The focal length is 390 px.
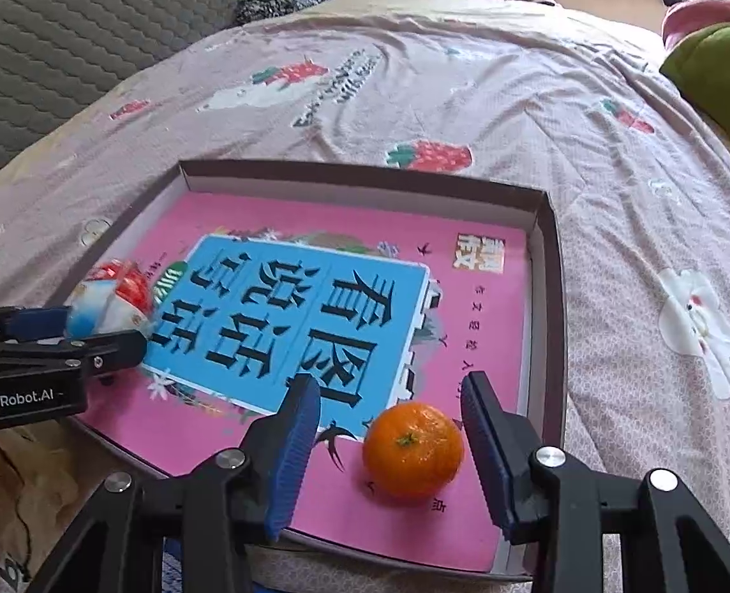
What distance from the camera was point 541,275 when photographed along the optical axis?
8.11 inches

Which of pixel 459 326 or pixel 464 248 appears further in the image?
pixel 464 248

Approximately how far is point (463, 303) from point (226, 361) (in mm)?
132

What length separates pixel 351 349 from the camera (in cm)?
19.8

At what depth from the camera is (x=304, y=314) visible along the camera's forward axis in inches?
8.48

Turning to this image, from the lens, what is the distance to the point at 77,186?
1.155 ft

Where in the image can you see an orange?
(413, 450)

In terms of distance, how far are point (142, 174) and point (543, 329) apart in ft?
1.268

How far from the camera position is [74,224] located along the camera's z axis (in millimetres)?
299

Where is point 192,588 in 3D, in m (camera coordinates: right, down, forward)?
(-0.028, 0.046, 0.044)

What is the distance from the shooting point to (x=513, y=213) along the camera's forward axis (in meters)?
0.243

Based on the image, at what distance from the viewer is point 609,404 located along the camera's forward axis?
0.161 metres

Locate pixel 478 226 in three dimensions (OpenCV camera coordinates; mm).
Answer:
(75, -47, 250)

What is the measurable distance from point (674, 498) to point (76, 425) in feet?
0.749

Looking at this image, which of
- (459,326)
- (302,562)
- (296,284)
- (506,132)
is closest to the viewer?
(302,562)

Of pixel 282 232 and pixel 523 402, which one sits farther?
pixel 282 232

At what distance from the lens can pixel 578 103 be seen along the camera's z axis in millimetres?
373

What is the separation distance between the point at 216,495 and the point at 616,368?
0.194 m
